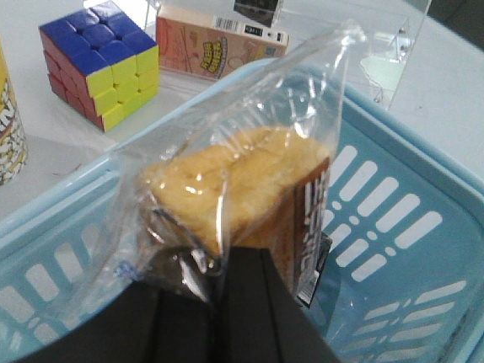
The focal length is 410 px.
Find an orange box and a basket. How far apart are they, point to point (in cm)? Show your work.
Orange box: at (206, 45), depth ≈ 49.1 cm
Basket: at (398, 303), depth ≈ 33.6 cm
Offset in the image plane ≈ 30.4 cm
Depth offset = 49.1 - 33.6 = 15.5 cm
Straight-line distance = sqrt(offset in the image plane^2 + depth offset^2) = sqrt(30.4^2 + 15.5^2) = 34.1 cm
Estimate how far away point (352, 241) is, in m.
0.373
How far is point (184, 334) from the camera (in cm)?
8.0
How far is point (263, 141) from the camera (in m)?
0.151
